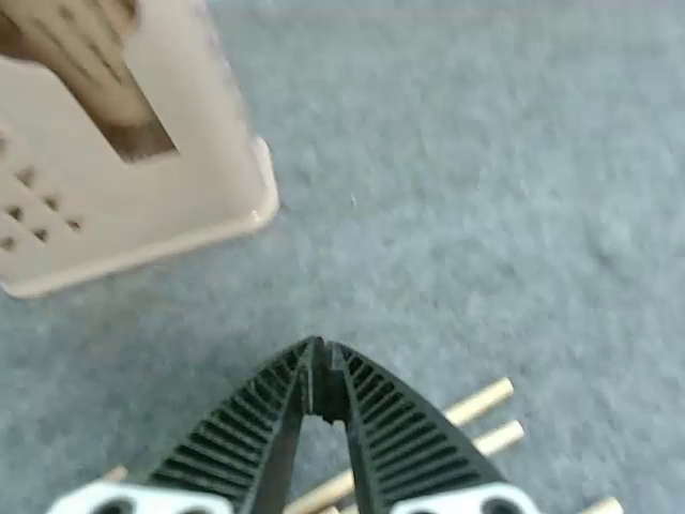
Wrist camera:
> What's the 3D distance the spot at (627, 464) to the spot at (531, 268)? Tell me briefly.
The distance is about 3.2 inches.
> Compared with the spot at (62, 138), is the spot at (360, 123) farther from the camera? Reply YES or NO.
YES
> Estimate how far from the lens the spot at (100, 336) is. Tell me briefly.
The camera is 8.5 inches from the spot at (100, 336).
